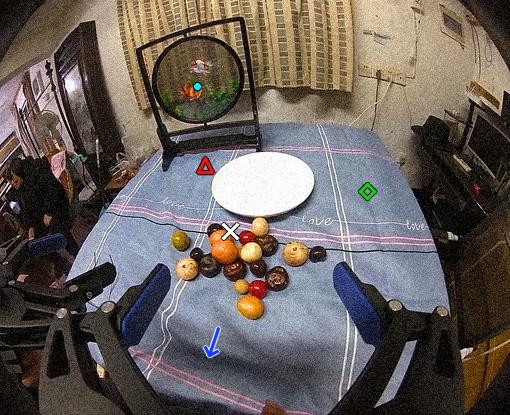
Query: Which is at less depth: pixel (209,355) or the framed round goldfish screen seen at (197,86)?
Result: Pixel (209,355).
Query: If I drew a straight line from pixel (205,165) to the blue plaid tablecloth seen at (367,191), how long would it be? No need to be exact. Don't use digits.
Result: Four hundred eighty-six millimetres.
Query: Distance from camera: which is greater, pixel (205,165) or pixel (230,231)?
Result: Pixel (205,165).
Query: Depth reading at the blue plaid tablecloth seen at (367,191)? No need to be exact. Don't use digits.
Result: Four hundred thirty-two millimetres.
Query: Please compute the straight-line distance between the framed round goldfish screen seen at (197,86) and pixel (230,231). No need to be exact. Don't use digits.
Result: Four hundred fifty-two millimetres.
